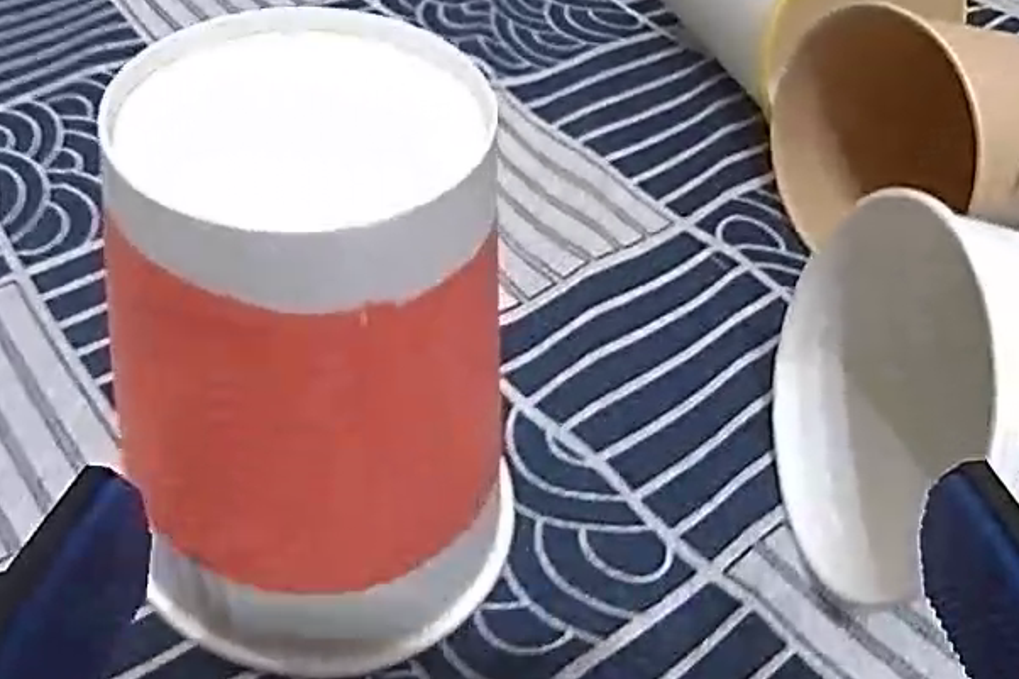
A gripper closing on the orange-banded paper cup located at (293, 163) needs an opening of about 5.5 centimeters.
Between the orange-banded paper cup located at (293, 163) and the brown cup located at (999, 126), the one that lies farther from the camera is the brown cup.
